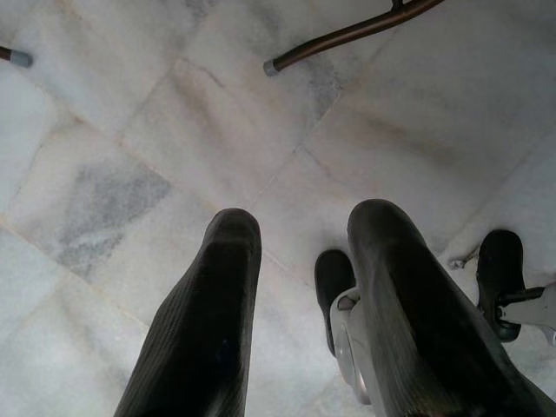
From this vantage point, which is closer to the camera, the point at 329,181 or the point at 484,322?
the point at 484,322

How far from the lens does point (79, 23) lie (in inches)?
25.97

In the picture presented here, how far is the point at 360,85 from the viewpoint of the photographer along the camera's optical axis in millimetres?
638

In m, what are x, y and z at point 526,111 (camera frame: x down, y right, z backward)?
(-0.177, 0.439, -0.627)

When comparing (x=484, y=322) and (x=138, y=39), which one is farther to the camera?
(x=138, y=39)

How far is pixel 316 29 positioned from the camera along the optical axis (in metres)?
0.638

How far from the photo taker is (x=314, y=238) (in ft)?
2.118

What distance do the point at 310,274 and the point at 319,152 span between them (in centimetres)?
22.4

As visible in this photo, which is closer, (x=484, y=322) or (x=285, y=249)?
(x=484, y=322)

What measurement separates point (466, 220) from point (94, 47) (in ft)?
2.491

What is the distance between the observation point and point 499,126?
2.065 feet

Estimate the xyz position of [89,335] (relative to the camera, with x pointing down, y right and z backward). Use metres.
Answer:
(0.239, -0.365, -0.669)

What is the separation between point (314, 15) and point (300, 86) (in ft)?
0.433

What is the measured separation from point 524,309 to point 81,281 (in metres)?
0.754

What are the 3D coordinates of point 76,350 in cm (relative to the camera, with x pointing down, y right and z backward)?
(26.8, -39.1, -67.2)

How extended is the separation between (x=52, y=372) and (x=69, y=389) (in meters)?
0.047

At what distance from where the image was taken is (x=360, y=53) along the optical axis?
63.6 cm

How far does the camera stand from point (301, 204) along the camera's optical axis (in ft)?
2.119

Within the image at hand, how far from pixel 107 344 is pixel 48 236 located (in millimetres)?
234

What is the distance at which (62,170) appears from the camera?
0.664 m

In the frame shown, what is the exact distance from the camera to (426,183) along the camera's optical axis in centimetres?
63.7
